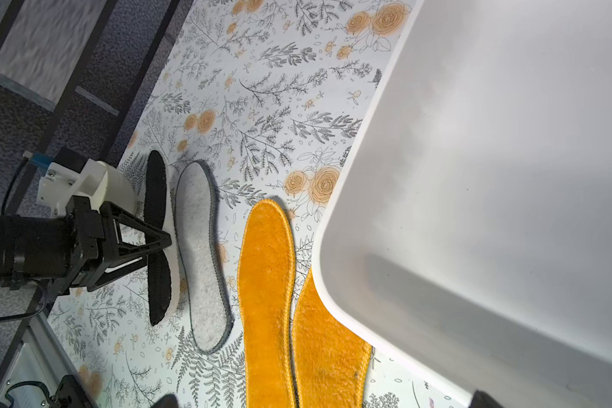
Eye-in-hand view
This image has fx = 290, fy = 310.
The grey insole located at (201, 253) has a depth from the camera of 14.6 inches.
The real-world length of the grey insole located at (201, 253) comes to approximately 10.2 inches.
